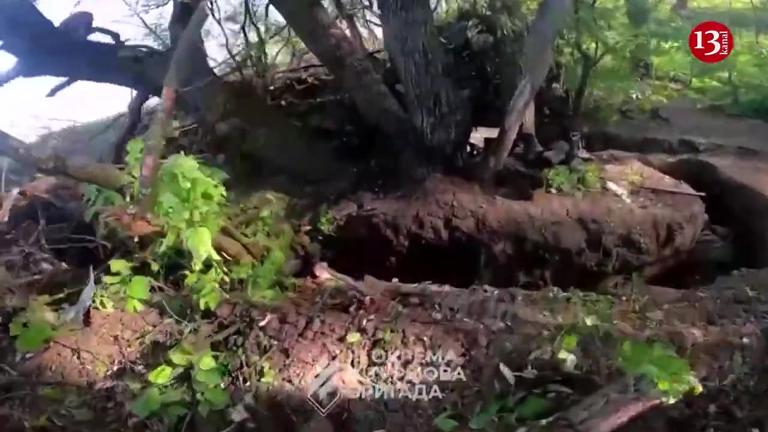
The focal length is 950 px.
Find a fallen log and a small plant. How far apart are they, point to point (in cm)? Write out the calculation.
Fallen log: at (605, 410), depth ≈ 343.1 cm
Small plant: at (184, 383), depth ≈ 362.5 cm
Offset across the image ≈ 156.2 cm
Depth offset = 362.5 - 343.1 = 19.4 cm
Total distance = √(offset across the image² + depth offset²) = √(156.2² + 19.4²) = 157.4 cm
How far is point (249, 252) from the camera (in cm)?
415.1
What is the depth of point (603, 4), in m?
4.538
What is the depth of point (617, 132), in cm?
481.5
